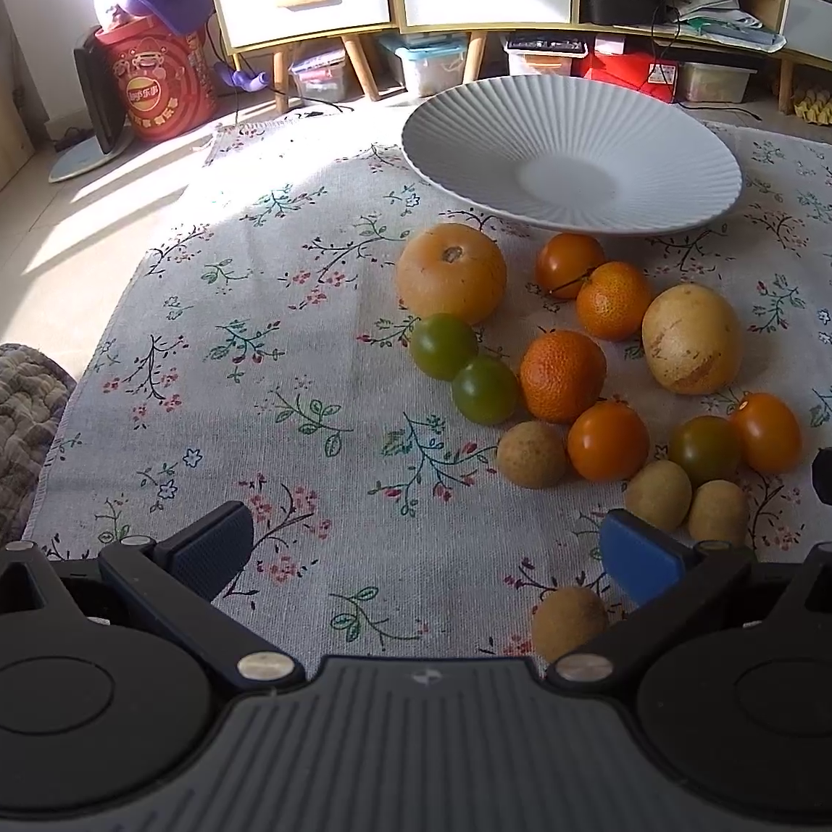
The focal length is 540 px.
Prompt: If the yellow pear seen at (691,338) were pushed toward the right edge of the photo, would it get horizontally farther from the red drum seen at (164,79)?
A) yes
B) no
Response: A) yes

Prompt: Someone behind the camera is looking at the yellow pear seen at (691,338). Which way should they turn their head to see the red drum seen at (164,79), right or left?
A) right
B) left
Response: B) left

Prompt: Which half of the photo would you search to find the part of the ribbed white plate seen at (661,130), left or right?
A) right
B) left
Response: A) right

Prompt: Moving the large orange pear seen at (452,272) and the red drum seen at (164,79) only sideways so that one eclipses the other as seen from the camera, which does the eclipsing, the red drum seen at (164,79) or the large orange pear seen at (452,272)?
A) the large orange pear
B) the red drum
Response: A) the large orange pear

